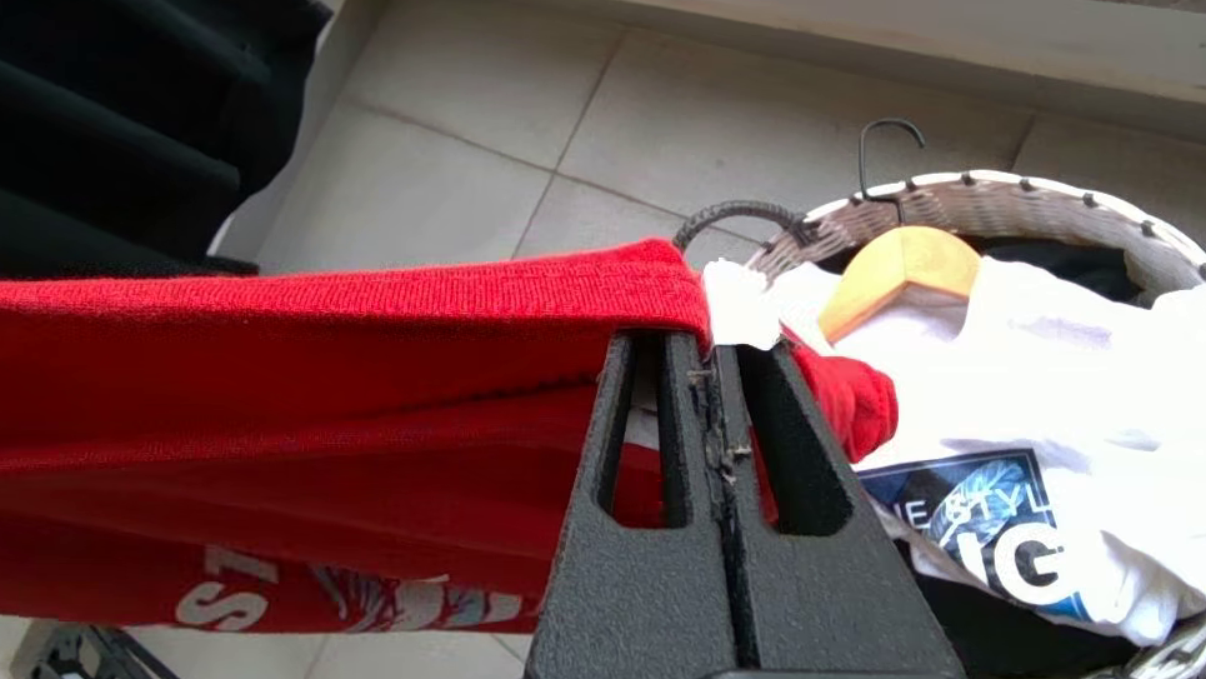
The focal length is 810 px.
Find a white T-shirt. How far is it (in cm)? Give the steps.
Pixel: (1121, 432)
Endpoints: (1037, 609), (1071, 283)
Size in pixels = √((1071 - 1037)² + (609 - 283)²) = 328 px
True size ≈ 20.0 cm
Depth = focal length × true size / size in pixels = 810 × 20.0 / 328 = 49.4 cm
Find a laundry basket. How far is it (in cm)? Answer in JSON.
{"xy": [1182, 675], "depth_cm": 41.4}
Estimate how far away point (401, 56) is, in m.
1.51
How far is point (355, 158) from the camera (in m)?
1.49
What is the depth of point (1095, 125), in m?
0.85
